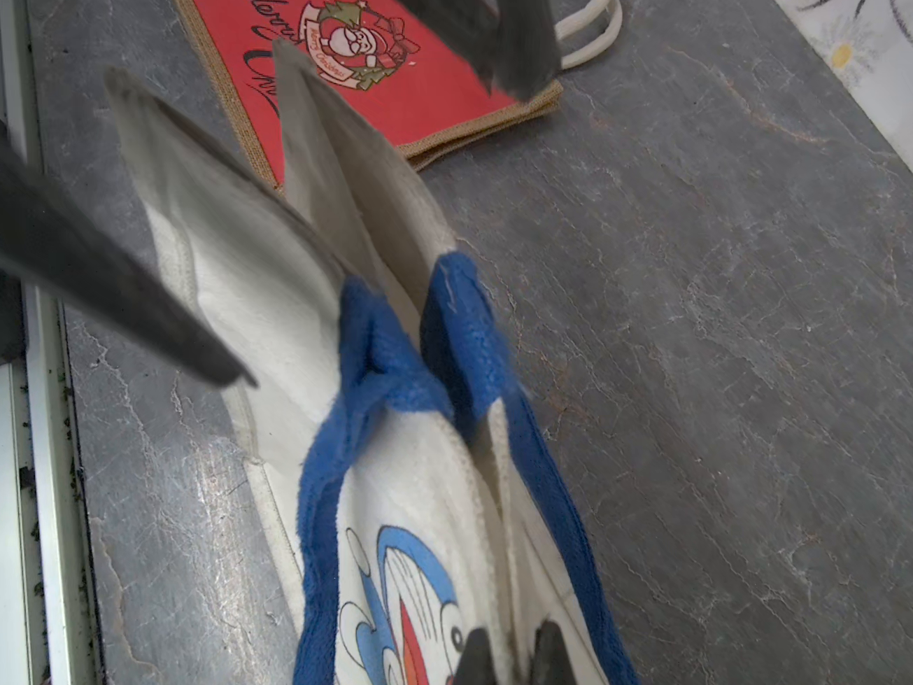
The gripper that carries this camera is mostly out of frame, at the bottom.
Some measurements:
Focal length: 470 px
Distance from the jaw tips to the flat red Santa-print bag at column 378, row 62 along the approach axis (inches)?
16.1 inches

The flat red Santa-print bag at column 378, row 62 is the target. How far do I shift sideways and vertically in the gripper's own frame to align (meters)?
Left: 0.112 meters, up: 0.142 meters

